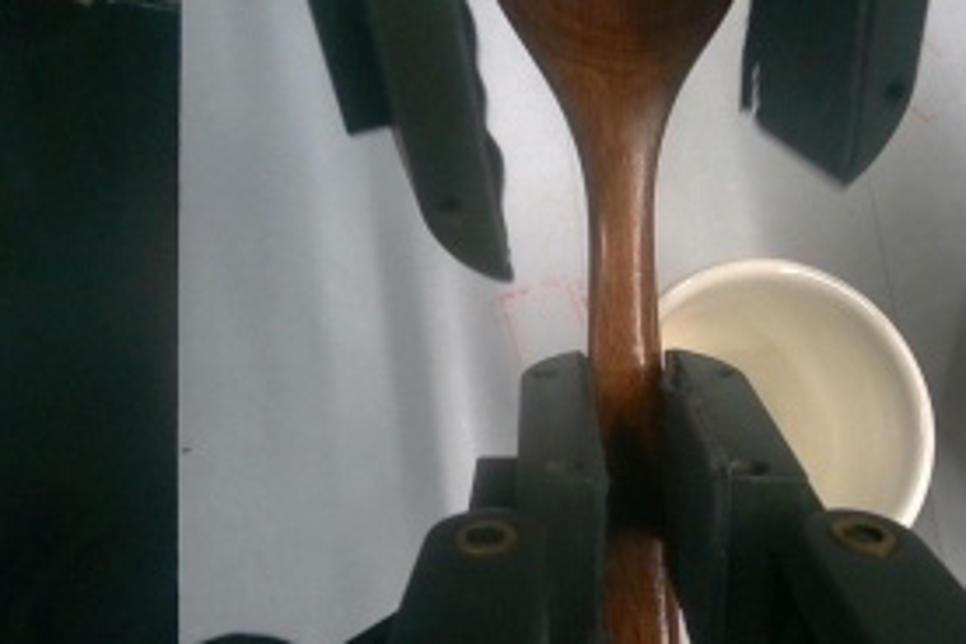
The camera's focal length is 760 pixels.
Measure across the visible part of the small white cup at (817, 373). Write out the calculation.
True span ≈ 5.6 cm
Edge pixels: (712, 270), (927, 481)
Span in pixels = √((927 - 712)² + (481 - 270)²) = 301 px
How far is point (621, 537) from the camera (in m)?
0.09
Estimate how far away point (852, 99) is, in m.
0.09
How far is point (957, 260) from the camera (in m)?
0.23
